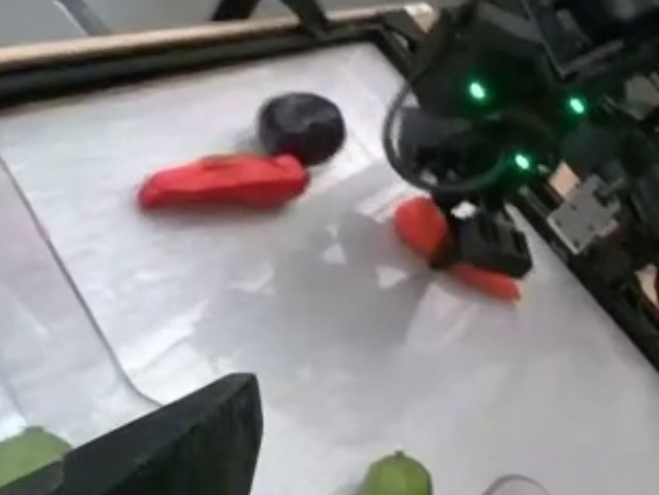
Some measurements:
Prompt: Please tell me whether pixel (344, 367) or pixel (363, 148) is farther from the camera.
Response: Pixel (363, 148).

Prompt: Give me the direct distance from pixel (243, 350) to pixel (104, 104). A rough figure will do.
Response: 20 cm.

Prompt: the depth at pixel (243, 350)? A rough figure will do.
Response: 45 cm.

Prompt: What's the depth to pixel (293, 131)? A rough figure will do.
Response: 53 cm.

Prompt: Depth estimate for pixel (243, 131), please. A rough figure will do.
Response: 58 cm.

Prompt: Please tell me the depth of pixel (304, 102) as seen from the camera. A rough figure will do.
Response: 54 cm.

Prompt: Let me know the depth of pixel (104, 104). A rough figure will do.
Response: 51 cm.

